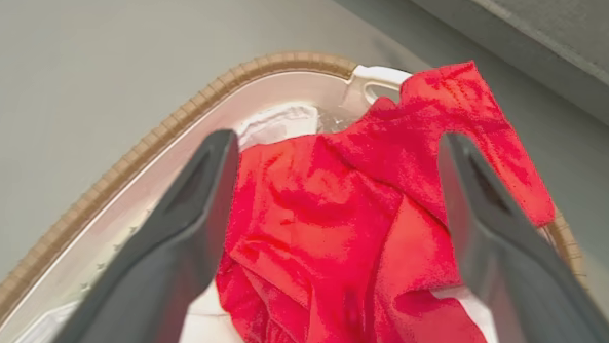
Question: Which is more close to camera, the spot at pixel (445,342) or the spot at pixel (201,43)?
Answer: spot at pixel (445,342)

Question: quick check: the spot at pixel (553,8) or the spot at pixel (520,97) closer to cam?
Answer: spot at pixel (553,8)

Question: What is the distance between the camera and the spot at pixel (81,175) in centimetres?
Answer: 44.1

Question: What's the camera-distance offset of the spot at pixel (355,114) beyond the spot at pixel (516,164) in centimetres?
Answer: 9.1

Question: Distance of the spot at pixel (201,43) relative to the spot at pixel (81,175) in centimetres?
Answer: 17.5

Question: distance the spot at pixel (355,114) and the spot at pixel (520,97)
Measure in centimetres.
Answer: 18.1

